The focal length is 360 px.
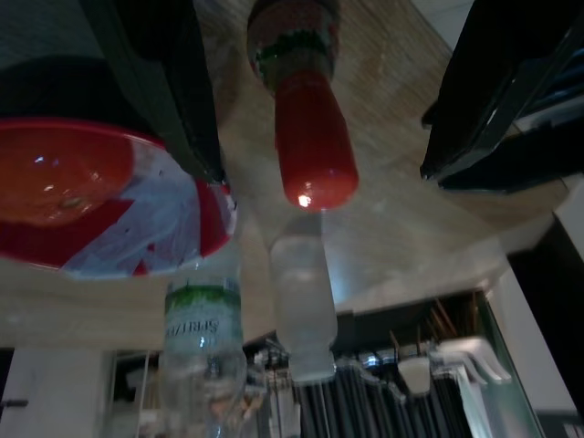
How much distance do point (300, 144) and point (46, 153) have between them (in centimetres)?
10.9

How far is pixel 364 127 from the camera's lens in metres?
0.242

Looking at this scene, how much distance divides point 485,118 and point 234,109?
0.163 m

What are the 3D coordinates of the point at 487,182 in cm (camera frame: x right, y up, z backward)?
(10.1, 2.2, -18.5)

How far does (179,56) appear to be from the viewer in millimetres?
70

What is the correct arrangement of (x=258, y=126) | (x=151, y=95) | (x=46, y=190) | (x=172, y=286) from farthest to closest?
1. (x=172, y=286)
2. (x=258, y=126)
3. (x=46, y=190)
4. (x=151, y=95)

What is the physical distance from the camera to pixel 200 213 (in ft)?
0.762

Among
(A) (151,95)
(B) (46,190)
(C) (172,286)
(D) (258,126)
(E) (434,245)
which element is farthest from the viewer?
(E) (434,245)

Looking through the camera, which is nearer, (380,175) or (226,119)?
(226,119)

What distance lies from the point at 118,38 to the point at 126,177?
5.62 inches

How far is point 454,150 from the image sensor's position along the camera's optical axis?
0.089 m

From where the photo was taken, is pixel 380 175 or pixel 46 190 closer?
pixel 46 190

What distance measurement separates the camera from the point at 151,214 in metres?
0.239

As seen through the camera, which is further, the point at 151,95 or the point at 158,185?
the point at 158,185

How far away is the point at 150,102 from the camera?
0.072 meters

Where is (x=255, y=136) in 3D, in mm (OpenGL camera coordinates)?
(-23, 58, -235)

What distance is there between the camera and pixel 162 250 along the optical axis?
24.0 centimetres

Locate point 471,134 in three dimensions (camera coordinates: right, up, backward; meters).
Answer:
(0.040, 0.020, -0.080)

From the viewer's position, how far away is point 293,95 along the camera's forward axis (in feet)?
0.458

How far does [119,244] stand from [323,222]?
0.613 ft

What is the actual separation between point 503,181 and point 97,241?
23.7 centimetres

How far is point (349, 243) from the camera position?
1.330 feet

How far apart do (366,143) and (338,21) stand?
0.097 meters
